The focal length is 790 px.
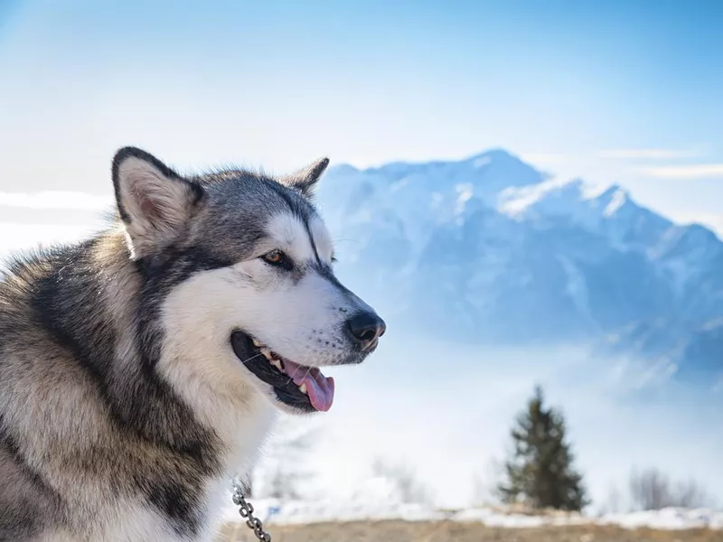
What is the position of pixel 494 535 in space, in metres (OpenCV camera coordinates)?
(1.38, 2.74, 8.19)

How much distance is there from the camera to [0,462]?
3584mm

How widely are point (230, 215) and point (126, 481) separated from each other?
4.50 feet

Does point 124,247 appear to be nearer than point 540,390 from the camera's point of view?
Yes

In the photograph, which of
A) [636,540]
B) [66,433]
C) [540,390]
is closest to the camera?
[66,433]

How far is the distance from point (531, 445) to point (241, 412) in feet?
85.4

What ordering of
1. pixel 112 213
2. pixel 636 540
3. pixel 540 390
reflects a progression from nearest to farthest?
pixel 112 213, pixel 636 540, pixel 540 390

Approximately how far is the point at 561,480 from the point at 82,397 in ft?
87.8

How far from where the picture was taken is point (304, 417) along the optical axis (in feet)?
13.1

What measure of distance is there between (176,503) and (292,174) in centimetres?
222

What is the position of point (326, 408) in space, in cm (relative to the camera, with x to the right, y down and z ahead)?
(-18, 70, 399)

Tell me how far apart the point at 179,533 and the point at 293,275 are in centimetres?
136

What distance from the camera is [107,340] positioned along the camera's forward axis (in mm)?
3803

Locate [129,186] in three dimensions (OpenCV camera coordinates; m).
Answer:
(-1.11, -0.40, 3.79)

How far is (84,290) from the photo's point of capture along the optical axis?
392cm

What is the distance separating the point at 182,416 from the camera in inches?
151

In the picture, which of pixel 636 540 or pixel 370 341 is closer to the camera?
pixel 370 341

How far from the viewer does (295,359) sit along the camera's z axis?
383cm

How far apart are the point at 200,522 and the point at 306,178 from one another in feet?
6.98

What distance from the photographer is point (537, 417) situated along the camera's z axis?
28.7 metres

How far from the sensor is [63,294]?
12.9 feet

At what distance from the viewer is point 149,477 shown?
12.3 feet

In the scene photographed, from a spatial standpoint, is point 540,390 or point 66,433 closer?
point 66,433
